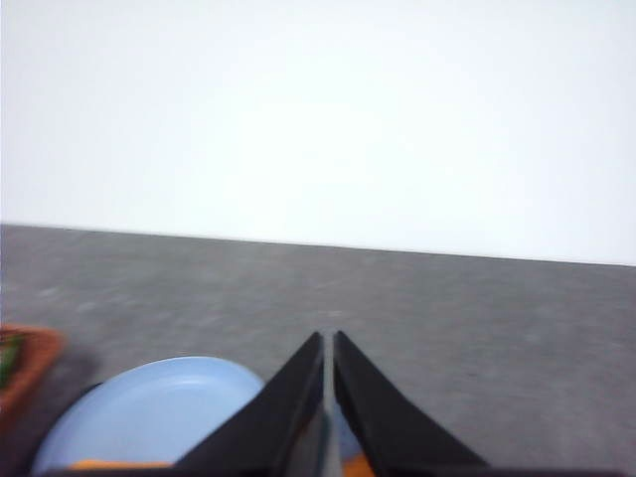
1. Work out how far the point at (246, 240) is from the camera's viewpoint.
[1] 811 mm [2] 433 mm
1
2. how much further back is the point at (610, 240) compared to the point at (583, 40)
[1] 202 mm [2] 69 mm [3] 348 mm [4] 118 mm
4
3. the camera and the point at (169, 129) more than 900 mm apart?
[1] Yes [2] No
2
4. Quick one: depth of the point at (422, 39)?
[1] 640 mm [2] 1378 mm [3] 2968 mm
1
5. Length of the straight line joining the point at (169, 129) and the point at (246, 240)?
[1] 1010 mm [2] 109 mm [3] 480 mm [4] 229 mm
4
